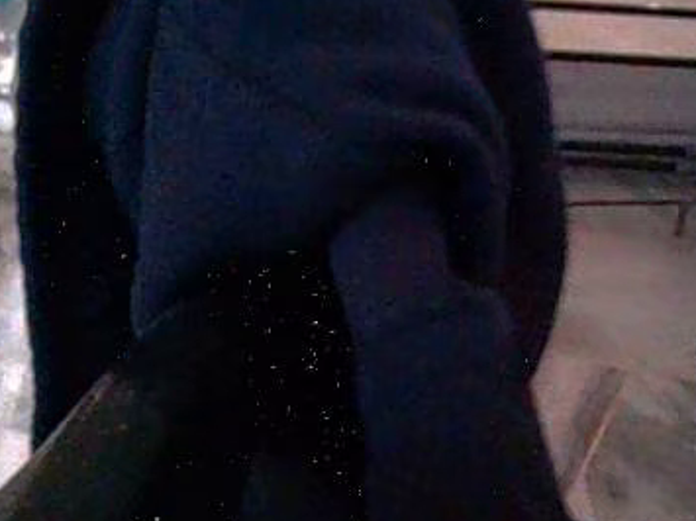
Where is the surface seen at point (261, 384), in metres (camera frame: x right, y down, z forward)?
(-0.009, 0.014, 0.087)

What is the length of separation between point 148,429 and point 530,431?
3.2 cm

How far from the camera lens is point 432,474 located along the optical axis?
62mm

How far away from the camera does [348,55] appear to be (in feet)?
0.284

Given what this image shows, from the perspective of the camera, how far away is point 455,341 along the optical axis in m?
0.069

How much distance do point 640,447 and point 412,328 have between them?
2.921 ft

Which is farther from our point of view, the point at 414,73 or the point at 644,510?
the point at 644,510

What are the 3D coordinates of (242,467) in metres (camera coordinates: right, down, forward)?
(-0.011, 0.022, 0.083)

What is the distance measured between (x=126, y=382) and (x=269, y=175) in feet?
0.089

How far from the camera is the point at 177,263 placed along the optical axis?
0.303 ft

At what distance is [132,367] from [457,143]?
40mm

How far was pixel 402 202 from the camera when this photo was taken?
0.083 metres

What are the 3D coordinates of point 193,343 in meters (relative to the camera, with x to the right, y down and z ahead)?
(-0.015, 0.008, 0.078)

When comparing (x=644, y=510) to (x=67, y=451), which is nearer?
(x=67, y=451)

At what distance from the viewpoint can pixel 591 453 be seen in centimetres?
86.9

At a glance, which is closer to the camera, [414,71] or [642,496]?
[414,71]

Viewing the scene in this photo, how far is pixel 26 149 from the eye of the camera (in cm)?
12.3

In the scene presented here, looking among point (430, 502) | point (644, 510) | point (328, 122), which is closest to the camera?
point (430, 502)

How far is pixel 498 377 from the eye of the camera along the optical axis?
0.222ft

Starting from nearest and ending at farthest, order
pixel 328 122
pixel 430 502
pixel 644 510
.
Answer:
pixel 430 502
pixel 328 122
pixel 644 510

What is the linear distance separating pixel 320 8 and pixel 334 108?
13mm

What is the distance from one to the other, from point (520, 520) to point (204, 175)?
2.07 inches

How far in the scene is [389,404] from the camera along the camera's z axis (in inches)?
2.65
